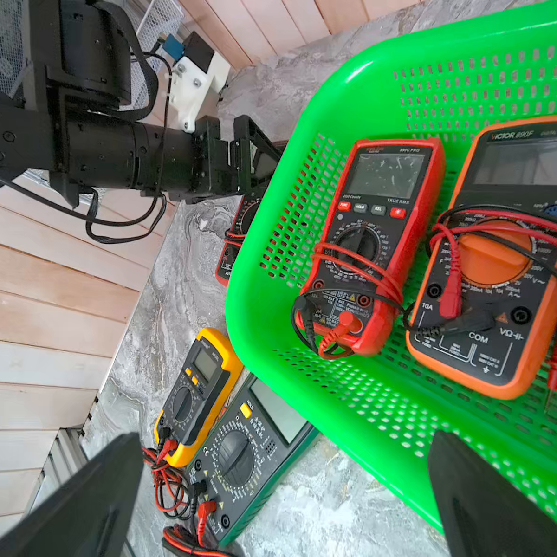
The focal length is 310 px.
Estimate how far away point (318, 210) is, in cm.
29.4
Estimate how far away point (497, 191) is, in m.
0.213
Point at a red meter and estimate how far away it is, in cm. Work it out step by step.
Position in the image: (376, 231)
Opposite edges: (324, 229), (412, 260)
Span in the image = sqrt((412 - 324)^2 + (260 - 229)^2) = 93 px
Actual span ≈ 7.7 cm
Depth = focal length * actual span / span in the image = 310 * 7.7 / 93 = 25.7 cm
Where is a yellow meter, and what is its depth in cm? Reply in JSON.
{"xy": [197, 381], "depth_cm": 36.0}
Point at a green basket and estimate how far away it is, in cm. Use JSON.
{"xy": [294, 366], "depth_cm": 22.3}
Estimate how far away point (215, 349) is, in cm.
35.9
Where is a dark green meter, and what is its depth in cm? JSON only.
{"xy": [246, 454], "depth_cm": 29.4}
